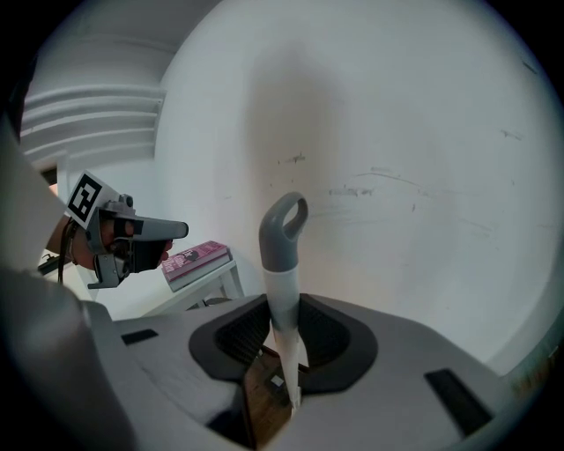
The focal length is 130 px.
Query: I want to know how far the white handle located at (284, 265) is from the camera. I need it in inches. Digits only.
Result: 3.1
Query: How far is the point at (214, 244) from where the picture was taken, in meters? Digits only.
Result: 0.541
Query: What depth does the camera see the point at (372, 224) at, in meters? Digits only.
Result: 0.233
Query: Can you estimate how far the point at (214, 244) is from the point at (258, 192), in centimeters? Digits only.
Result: 34.2
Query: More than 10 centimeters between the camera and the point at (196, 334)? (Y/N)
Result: N
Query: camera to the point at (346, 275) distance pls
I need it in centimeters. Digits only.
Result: 29.0
